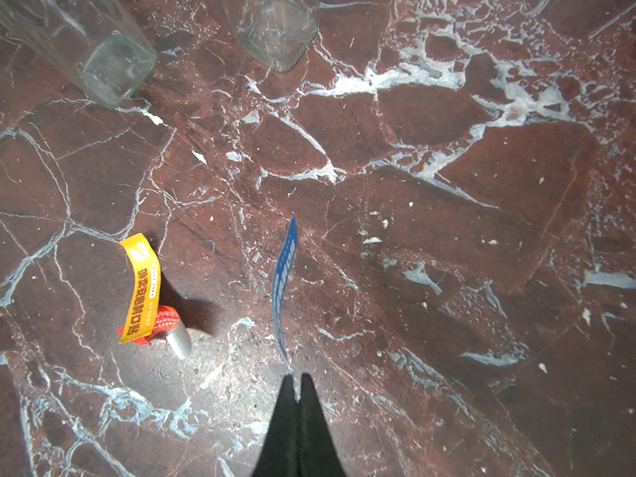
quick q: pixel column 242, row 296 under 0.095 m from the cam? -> no
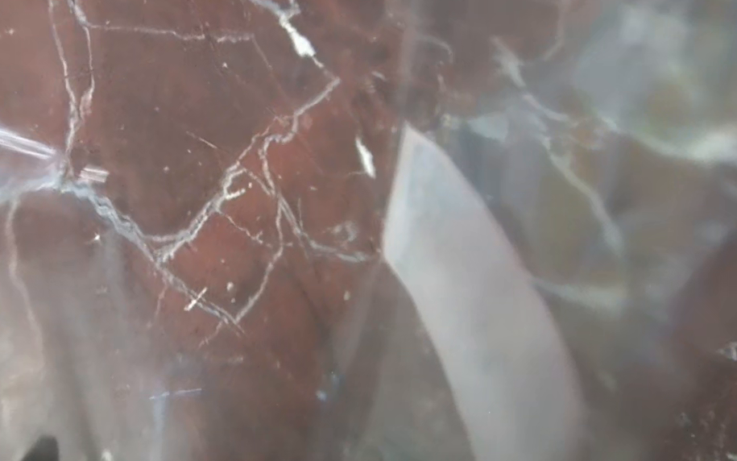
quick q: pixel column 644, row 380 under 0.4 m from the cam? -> yes
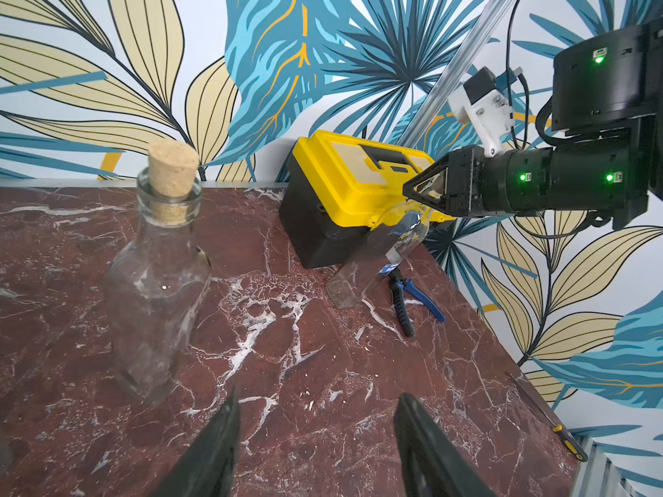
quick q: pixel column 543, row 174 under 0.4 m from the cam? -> yes
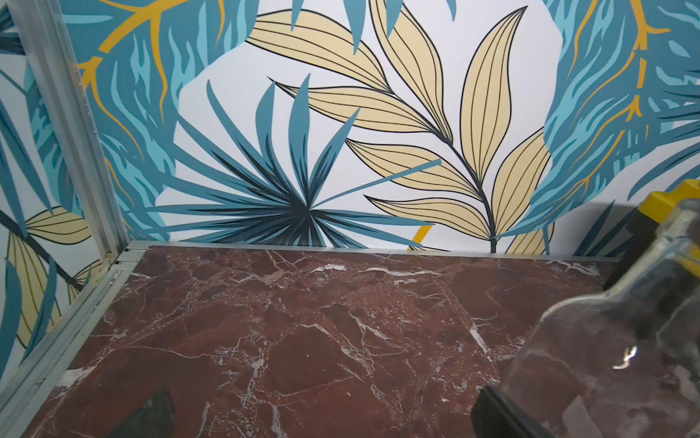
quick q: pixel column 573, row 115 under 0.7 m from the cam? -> yes
